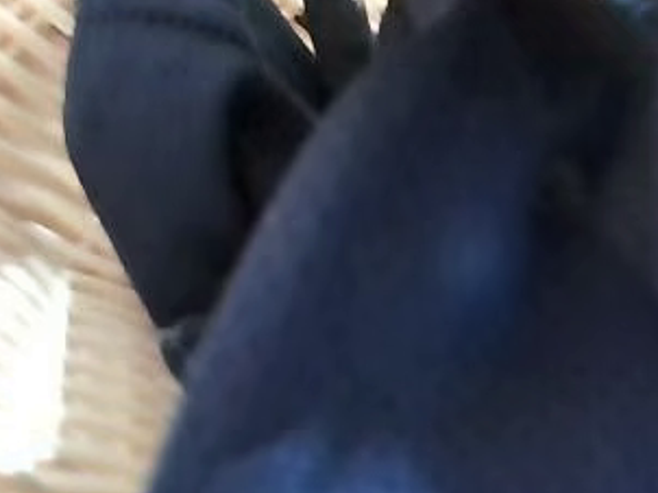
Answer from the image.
Input: Let me know whether the point at (393, 328) is farther from the camera than 0.034 meters. (yes/no)
Output: Yes
Input: whats closer to the camera the point at (602, 107) or the point at (147, 406)
Output: point at (602, 107)
Input: What distance is the point at (293, 251) from the camera at? Answer in m. Digits only.
Output: 0.069
